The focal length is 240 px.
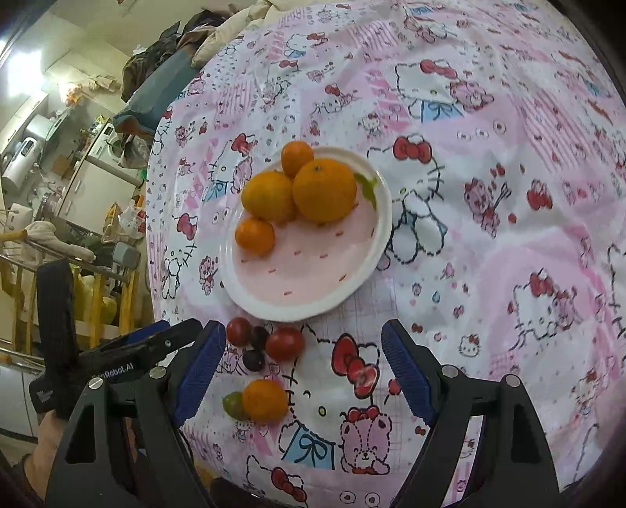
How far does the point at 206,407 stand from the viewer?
236mm

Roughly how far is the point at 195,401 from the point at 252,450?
185 millimetres

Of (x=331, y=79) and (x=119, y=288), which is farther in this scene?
(x=119, y=288)

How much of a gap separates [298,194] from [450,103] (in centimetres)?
20.6

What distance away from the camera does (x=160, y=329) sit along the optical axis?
0.753 feet

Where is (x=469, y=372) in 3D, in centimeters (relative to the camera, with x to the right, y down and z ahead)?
(11.3, 7.7, 12.3)

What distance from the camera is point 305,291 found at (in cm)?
22.7

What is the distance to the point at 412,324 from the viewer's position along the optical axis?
167mm

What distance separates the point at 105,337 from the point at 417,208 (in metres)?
1.760

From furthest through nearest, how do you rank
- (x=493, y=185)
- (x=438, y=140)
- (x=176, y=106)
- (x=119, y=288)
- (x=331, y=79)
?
(x=119, y=288) > (x=176, y=106) > (x=331, y=79) > (x=438, y=140) > (x=493, y=185)

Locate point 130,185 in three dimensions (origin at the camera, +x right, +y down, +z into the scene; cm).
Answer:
(-194.7, -84.1, 209.2)

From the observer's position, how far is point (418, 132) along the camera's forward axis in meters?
0.204

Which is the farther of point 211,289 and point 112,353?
point 211,289

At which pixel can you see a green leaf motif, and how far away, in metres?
(367, 186), 0.222 metres

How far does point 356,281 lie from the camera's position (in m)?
0.187

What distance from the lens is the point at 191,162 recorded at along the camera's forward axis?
1.315 feet

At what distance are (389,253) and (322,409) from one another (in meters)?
0.148

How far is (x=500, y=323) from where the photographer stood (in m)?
0.126
